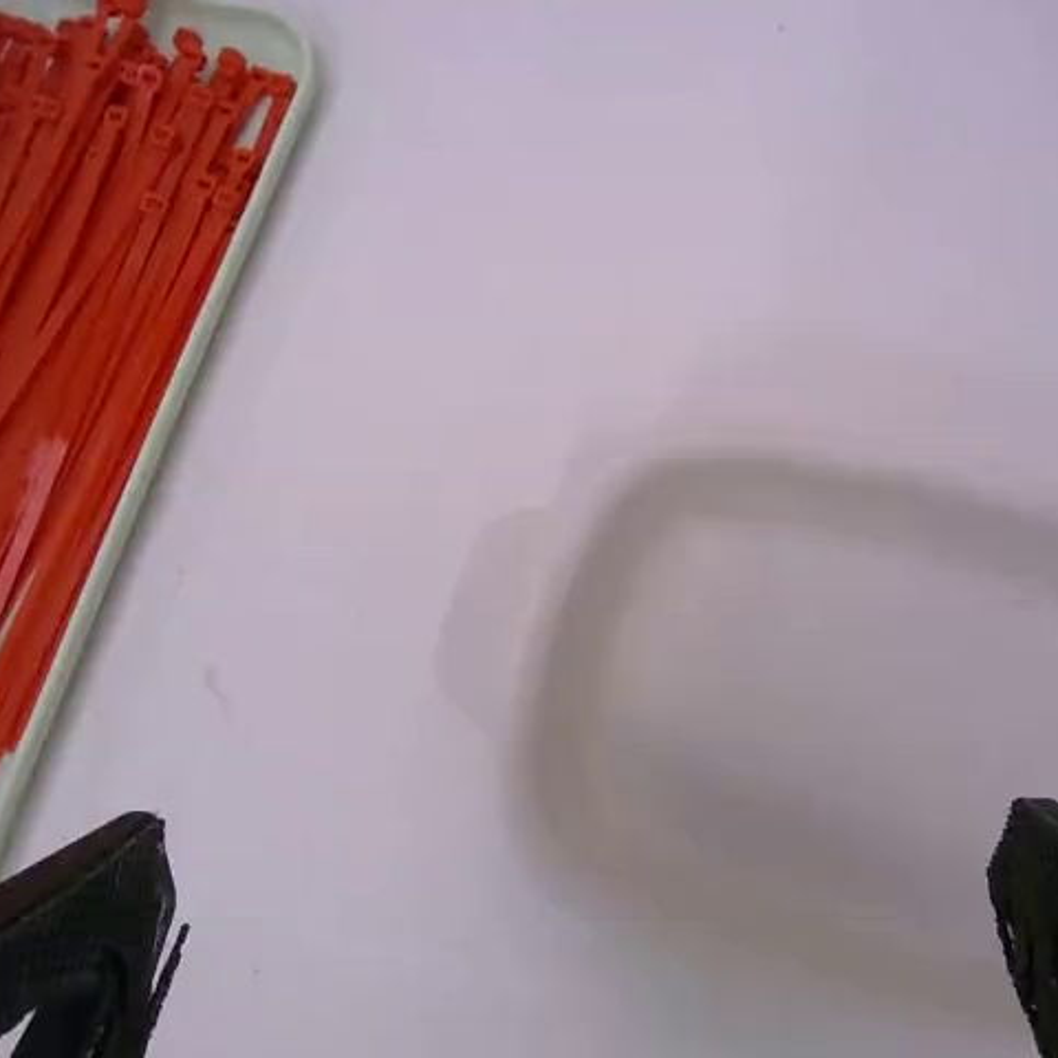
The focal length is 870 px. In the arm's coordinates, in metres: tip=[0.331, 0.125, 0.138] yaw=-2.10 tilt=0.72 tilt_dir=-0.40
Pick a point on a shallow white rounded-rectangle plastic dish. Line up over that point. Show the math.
Shallow white rounded-rectangle plastic dish: at (263, 34)
Where the gripper would land: (655, 803)
Error right in the picture ≈ -0.147 m
Error up in the picture ≈ 0.294 m
Picture right, in the arm's axes = (cos(yaw), sin(yaw)) = (cos(-2.10), sin(-2.10)) = (-0.505, -0.863)
Picture up, in the arm's axes = (-sin(yaw), cos(yaw)) = (0.863, -0.505)
Move = error right · picture right + error up · picture up = -0.147 · (-0.505, -0.863) + 0.294 · (0.863, -0.505) = (0.328, -0.022) m
Target = tip + move = (0.331, 0.125) + (0.328, -0.022) = (0.659, 0.103) m
Length of the move = √(0.328² + (-0.022)²) = 0.329 m
Lined up before moving (within 0.02 m)? 0.329 ≥ 0.02, so no
